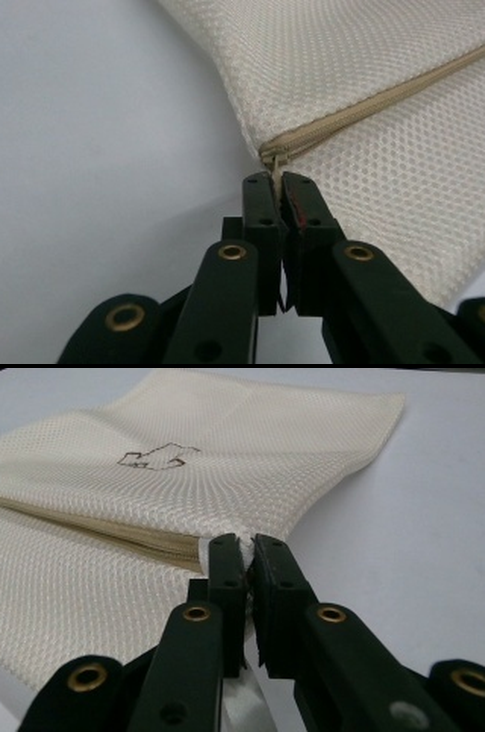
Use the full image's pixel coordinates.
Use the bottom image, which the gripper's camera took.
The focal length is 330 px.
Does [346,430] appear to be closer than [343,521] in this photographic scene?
No

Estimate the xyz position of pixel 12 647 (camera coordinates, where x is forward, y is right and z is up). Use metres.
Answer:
(0.152, -0.113, -0.048)

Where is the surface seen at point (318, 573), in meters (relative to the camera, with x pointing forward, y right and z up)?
(0.192, 0.043, -0.013)

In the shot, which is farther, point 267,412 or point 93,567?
point 267,412

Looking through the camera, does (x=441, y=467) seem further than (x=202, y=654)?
Yes

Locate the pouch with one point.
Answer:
[146,497]

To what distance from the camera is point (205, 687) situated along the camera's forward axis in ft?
0.17

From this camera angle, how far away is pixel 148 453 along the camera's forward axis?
284 mm

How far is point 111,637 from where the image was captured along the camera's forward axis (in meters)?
0.14

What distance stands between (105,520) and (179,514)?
58 mm

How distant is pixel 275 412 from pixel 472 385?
0.624 ft

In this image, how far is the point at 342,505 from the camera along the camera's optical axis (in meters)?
0.23

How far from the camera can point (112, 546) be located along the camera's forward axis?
182mm

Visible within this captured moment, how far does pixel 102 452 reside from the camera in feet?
0.94

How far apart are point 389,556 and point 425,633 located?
1.94 inches

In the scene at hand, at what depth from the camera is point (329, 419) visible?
308 millimetres

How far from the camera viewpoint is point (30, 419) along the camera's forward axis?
362 mm

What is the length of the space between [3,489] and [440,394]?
15.30 inches
